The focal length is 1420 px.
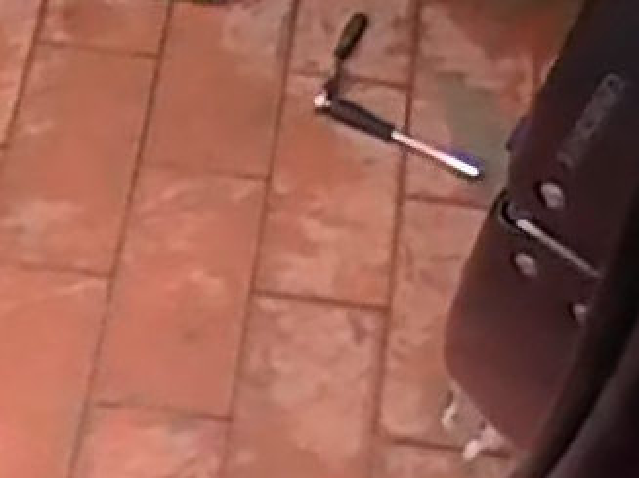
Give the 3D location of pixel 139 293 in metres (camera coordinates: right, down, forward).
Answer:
(-0.196, 0.060, 1.557)

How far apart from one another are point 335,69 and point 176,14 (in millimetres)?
211

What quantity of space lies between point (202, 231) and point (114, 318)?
0.471 ft

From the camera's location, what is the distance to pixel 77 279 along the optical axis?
1.570m

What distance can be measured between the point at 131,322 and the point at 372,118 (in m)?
0.382

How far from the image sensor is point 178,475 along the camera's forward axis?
1.452 metres

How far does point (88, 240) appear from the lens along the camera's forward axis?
1.600m

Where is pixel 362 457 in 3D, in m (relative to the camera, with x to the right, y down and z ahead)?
(0.045, 0.230, 1.493)

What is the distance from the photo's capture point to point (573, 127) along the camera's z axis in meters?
0.476

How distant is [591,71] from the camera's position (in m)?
0.456

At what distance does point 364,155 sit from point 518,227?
1.102 metres

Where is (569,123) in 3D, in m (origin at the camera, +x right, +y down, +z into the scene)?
(0.084, -0.039, 0.479)

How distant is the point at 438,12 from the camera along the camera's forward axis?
5.808 feet

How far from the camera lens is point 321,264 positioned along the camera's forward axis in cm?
159.6

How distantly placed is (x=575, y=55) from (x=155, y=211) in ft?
3.907

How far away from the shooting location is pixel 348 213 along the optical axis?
1.621 meters

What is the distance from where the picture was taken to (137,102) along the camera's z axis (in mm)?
1699

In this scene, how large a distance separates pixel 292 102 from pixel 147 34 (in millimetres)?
208
